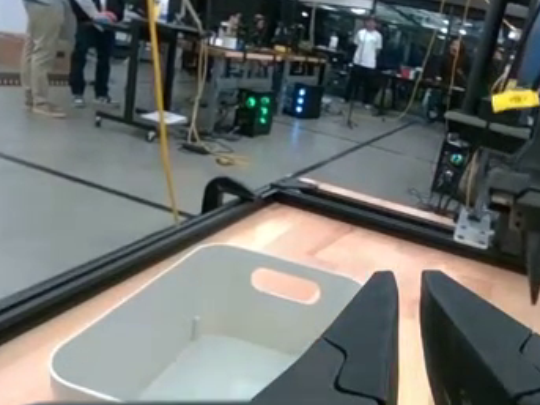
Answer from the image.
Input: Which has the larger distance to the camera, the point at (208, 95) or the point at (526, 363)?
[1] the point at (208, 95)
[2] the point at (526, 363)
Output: 1
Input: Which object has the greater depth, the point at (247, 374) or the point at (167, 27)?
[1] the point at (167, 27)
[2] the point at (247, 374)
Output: 1
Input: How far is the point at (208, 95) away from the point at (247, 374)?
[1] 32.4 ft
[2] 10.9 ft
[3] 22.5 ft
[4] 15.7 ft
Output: 4
